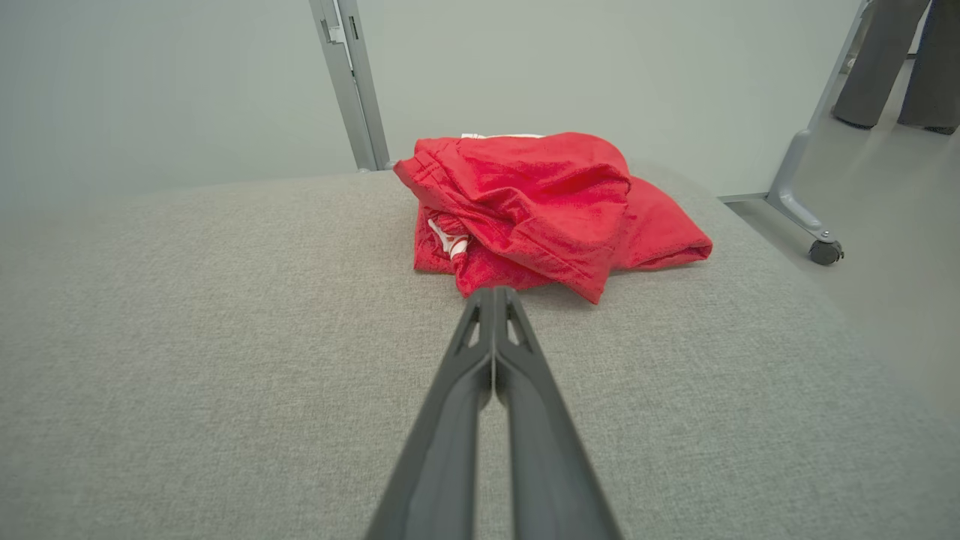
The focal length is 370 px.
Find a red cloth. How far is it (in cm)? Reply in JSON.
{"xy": [565, 220], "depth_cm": 23.5}
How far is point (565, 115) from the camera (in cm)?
70.5
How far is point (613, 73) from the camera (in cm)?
66.2
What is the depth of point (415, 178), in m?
0.25
